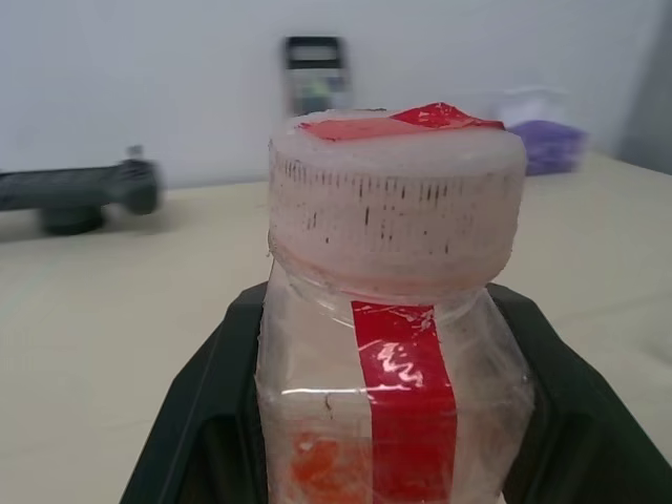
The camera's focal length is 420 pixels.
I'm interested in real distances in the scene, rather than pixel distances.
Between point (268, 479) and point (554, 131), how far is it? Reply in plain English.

Around 65.3 cm.

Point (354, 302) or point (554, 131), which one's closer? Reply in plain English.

Point (354, 302), I think.

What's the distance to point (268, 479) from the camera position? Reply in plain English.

The camera is 6.5 cm from point (268, 479).

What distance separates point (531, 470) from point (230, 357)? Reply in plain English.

Approximately 4.9 cm.

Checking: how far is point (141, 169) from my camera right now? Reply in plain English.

41.2 cm.

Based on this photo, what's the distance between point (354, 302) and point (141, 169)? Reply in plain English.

About 41.2 cm.

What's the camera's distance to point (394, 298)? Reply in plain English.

I'd say 6.3 cm.

